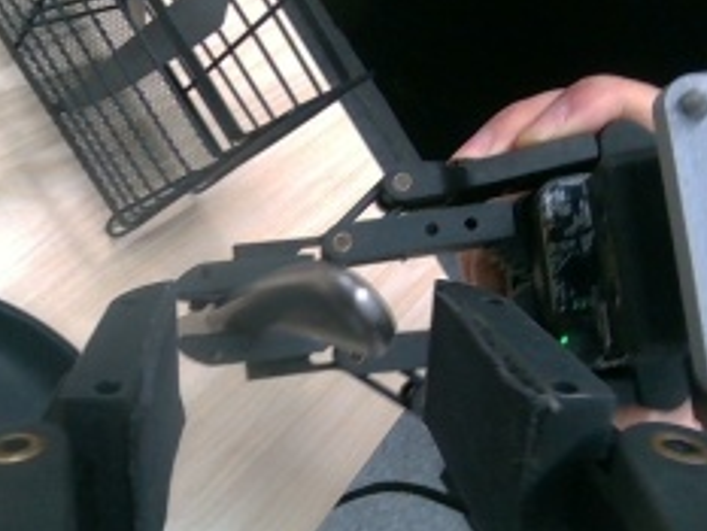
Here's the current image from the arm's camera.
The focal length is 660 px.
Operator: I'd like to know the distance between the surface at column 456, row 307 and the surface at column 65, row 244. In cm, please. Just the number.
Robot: 27.3
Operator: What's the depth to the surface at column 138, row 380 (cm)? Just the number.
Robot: 7.4
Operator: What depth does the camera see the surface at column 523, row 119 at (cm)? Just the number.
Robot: 19.1
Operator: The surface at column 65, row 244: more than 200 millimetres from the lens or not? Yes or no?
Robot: Yes
